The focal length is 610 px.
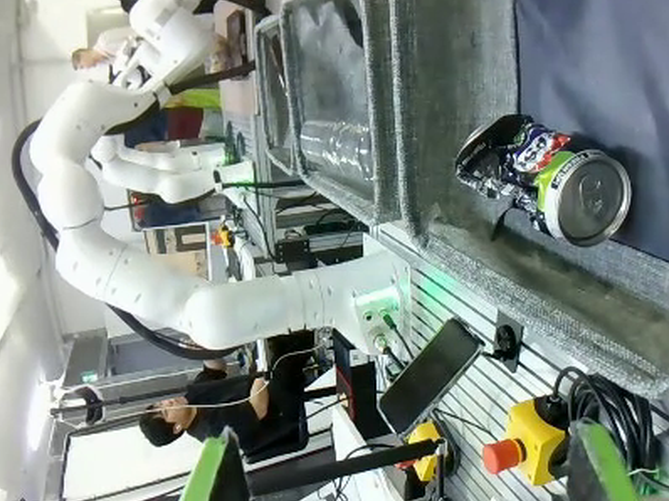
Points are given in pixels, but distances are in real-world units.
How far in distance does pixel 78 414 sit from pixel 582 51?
2.501 metres

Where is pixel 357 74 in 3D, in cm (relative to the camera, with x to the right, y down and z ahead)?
(2.5, -21.6, 72.7)

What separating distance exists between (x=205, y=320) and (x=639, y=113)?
2.608 feet

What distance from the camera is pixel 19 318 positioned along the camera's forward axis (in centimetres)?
430.0

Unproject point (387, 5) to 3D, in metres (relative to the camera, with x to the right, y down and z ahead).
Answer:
(0.039, -0.194, 0.455)

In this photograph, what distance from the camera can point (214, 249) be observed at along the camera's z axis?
328.7cm

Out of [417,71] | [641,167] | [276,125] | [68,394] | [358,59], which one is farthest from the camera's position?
[68,394]

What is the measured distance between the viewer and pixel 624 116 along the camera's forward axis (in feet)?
1.070

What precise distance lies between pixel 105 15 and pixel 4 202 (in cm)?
216.4

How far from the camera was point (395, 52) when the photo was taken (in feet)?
1.409

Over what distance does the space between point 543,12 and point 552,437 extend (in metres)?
0.465

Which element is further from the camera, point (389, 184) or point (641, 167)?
point (389, 184)

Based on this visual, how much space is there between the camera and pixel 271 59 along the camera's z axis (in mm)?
1014

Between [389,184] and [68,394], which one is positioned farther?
[68,394]

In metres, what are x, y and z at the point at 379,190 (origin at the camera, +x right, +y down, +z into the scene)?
(0.036, -0.050, 0.503)

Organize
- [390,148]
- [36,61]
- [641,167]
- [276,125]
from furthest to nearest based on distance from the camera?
[36,61]
[276,125]
[390,148]
[641,167]

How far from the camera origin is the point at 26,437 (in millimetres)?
3769

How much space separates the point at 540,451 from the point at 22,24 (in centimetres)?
619.1

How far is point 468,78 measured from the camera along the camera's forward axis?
0.457m

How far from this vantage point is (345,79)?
0.732 m

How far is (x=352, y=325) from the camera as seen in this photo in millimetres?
1097

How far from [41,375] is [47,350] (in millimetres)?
434
